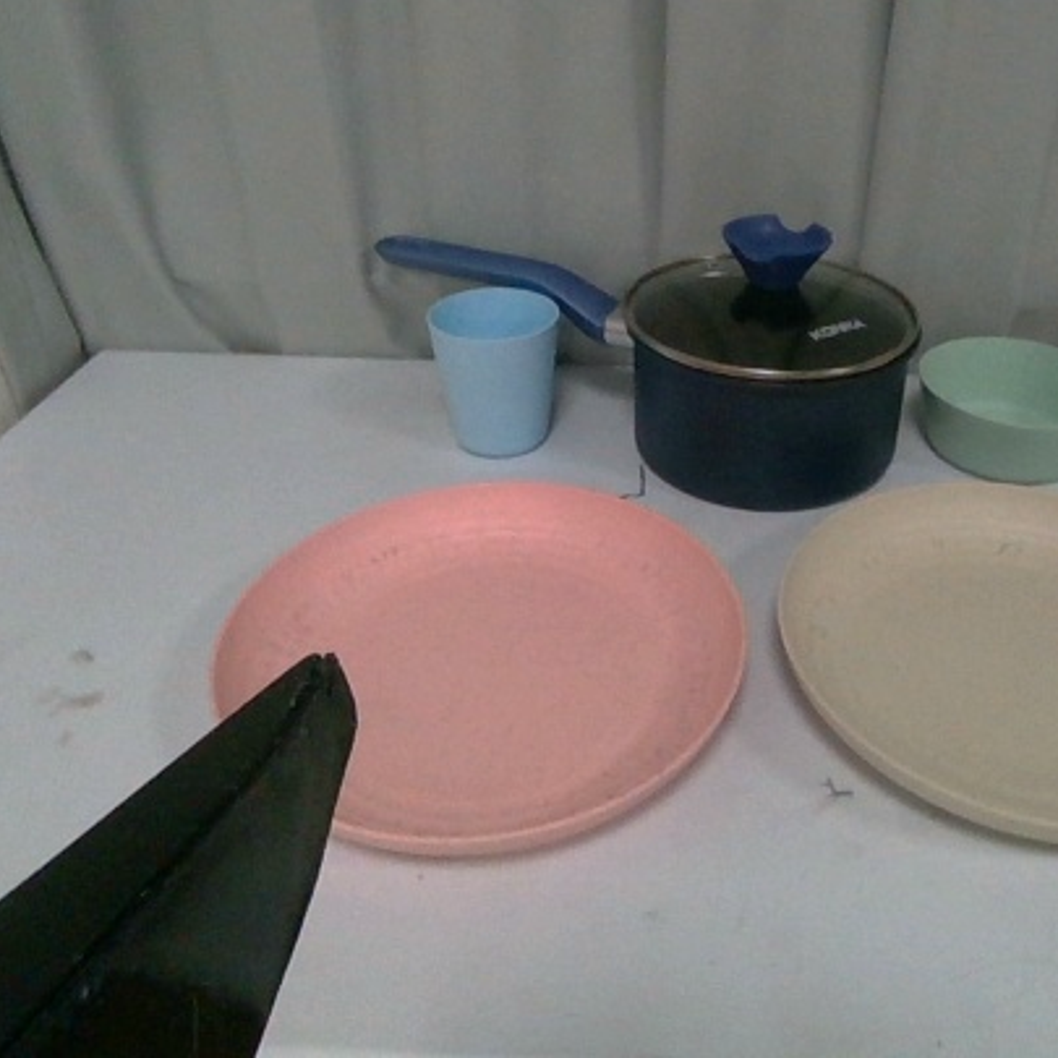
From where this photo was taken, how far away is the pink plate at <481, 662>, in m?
approximately 0.471 m
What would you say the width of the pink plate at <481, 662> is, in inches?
approximately 8.6 in
